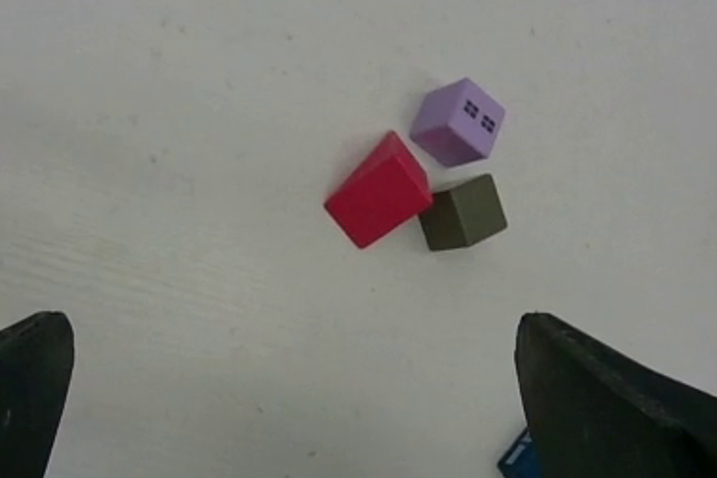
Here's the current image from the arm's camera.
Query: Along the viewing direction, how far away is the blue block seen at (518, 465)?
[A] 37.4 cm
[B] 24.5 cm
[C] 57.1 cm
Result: [A] 37.4 cm
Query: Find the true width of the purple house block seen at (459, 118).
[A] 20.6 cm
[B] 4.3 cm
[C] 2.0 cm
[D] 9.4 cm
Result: [B] 4.3 cm
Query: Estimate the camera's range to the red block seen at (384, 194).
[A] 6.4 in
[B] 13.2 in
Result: [B] 13.2 in
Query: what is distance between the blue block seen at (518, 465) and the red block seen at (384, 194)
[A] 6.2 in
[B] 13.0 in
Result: [A] 6.2 in
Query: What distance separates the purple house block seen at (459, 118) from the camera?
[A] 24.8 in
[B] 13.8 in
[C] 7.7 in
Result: [B] 13.8 in
